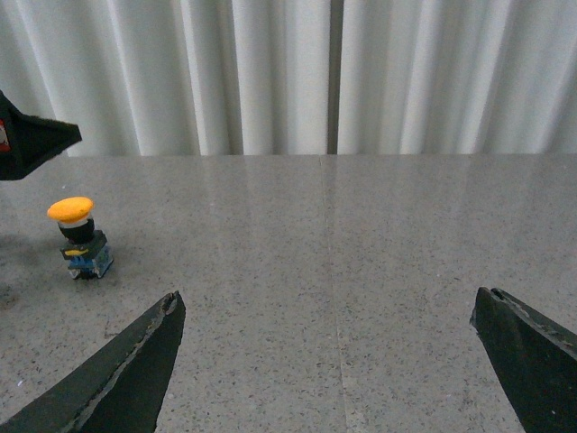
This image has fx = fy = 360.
In the photo, the yellow button seen at x=73, y=209 is found to the left of the gripper.
Measured along the approach axis, the fingertips are short of the yellow button seen at x=73, y=209 by 21.5 cm.
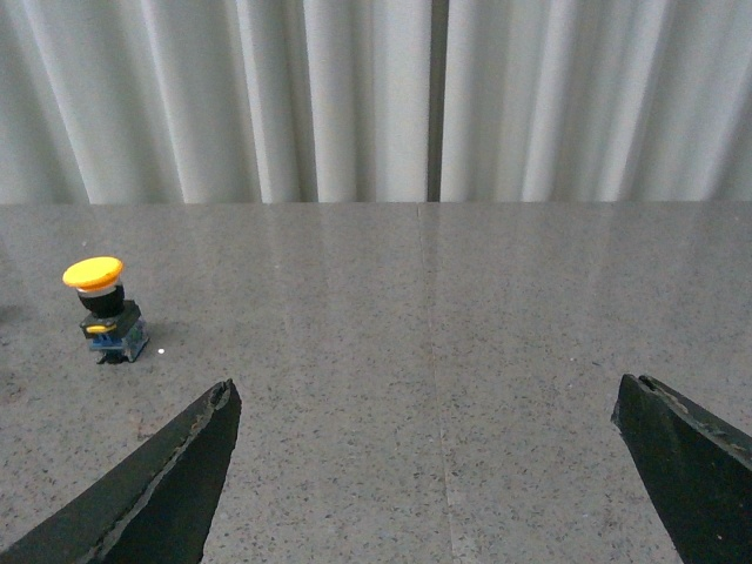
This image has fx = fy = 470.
In the photo, the yellow button seen at x=95, y=273 is found to the left of the gripper.
Measured along the approach axis, the fingertips are short of the yellow button seen at x=95, y=273 by 21.6 cm.
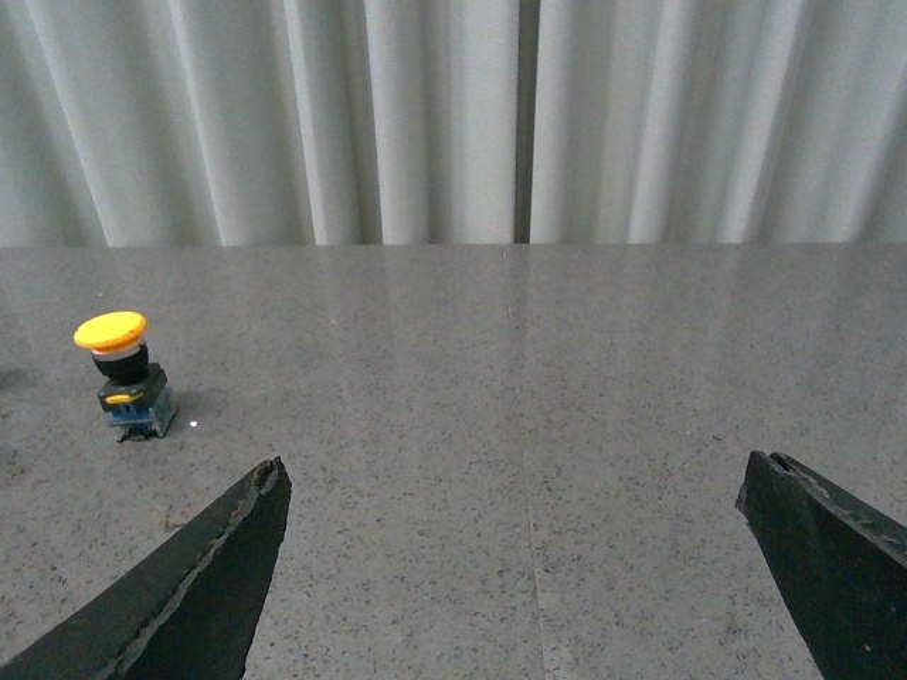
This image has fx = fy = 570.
In the photo, the yellow button seen at x=115, y=332 is found to the left of the gripper.
Measured along the approach axis, the fingertips are short of the yellow button seen at x=115, y=332 by 21.3 cm.
